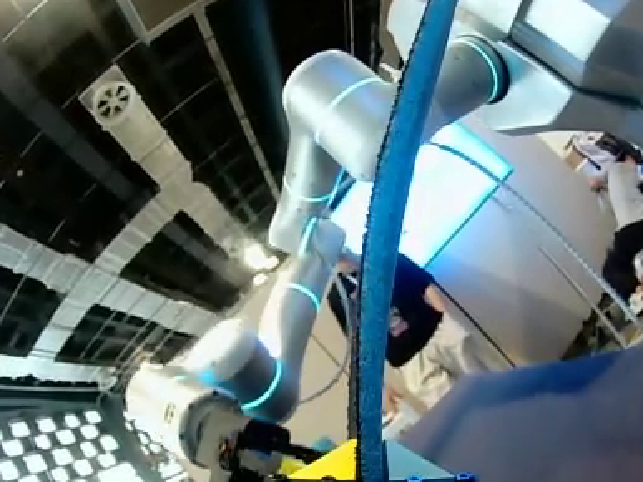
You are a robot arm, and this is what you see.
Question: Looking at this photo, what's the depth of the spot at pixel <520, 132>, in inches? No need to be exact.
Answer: The depth is 21 in.

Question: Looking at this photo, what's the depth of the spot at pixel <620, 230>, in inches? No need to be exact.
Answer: The depth is 68 in.

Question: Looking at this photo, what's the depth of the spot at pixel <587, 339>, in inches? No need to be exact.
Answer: The depth is 70 in.

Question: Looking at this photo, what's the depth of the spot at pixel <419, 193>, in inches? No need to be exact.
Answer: The depth is 75 in.

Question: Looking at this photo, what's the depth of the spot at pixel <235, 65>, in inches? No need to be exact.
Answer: The depth is 182 in.

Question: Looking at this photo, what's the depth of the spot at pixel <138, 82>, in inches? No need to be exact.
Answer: The depth is 153 in.

